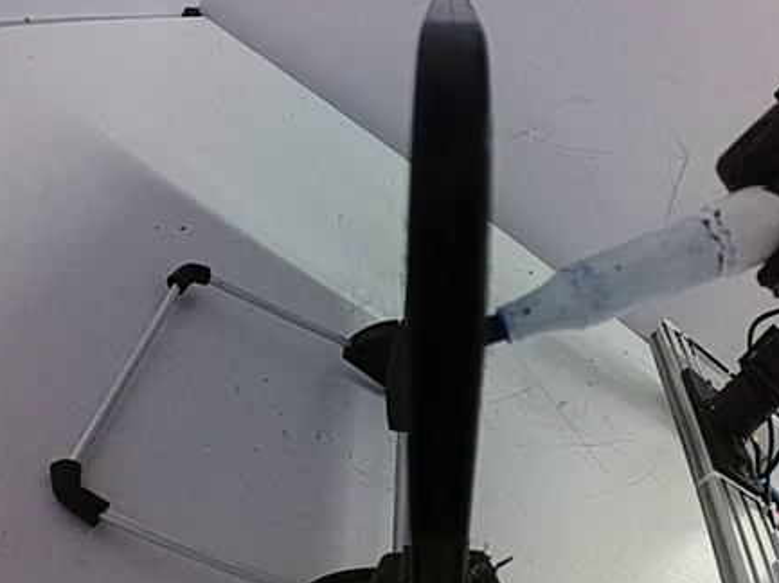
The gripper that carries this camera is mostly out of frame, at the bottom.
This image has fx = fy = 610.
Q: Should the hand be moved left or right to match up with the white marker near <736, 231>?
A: right
